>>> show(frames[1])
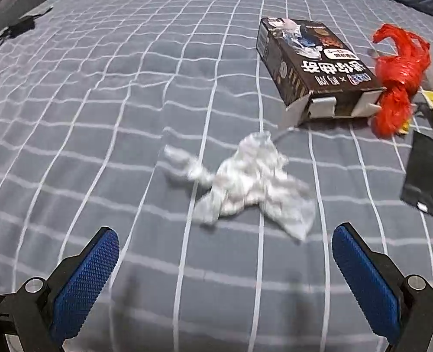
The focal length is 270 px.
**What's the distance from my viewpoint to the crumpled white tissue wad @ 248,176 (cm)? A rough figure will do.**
18

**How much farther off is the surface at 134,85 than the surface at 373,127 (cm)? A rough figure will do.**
4

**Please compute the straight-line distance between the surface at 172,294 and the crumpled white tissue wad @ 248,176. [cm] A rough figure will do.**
9

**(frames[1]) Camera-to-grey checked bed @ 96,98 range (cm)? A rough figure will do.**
26

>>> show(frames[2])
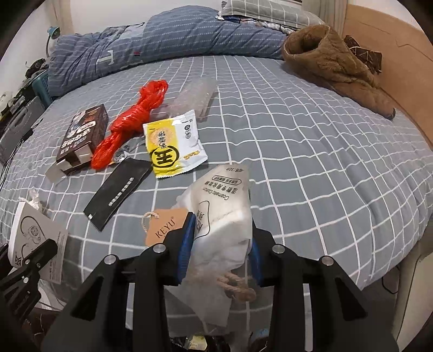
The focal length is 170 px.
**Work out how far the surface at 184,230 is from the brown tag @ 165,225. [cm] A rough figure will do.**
4

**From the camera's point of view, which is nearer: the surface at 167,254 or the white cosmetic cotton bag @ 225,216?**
surface at 167,254

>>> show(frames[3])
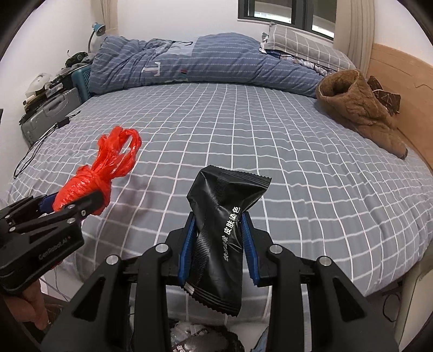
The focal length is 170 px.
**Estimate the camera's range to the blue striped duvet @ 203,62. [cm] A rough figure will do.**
72

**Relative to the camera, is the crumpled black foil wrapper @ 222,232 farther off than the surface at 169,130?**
no

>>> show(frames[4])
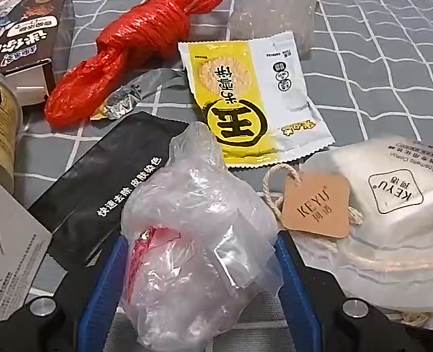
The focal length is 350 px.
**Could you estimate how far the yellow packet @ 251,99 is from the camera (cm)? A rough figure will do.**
23

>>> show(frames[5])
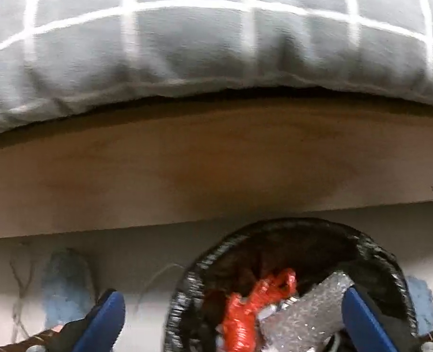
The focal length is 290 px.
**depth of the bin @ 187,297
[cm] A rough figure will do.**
27

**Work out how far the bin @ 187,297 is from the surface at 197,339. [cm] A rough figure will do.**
5

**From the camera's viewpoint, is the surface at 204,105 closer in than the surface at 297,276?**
yes

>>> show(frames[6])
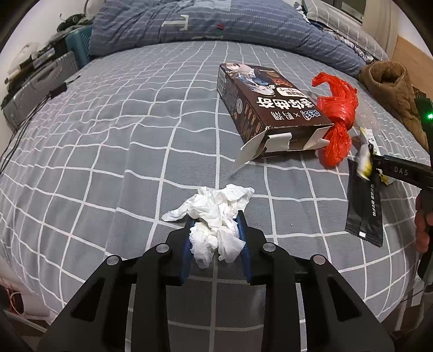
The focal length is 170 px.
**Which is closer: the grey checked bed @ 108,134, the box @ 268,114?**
box

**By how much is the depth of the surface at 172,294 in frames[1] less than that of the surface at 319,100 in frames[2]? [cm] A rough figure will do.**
20

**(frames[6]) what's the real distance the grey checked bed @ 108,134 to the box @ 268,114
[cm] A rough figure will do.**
19

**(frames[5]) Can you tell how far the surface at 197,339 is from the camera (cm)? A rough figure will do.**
26

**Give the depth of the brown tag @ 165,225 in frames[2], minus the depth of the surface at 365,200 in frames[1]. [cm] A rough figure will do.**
-7

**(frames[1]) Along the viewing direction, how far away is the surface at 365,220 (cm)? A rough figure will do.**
18

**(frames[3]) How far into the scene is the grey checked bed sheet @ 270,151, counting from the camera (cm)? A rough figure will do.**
35

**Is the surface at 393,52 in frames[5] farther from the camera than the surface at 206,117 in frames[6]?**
no

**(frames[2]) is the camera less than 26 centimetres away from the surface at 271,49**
no

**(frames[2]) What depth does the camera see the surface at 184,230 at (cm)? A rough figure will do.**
9

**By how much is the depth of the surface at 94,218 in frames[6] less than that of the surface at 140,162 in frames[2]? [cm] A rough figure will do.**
10

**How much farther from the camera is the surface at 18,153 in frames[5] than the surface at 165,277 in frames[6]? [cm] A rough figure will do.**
11

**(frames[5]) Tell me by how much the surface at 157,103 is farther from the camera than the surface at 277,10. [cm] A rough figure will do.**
6

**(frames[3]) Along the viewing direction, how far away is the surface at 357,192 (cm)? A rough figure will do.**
27

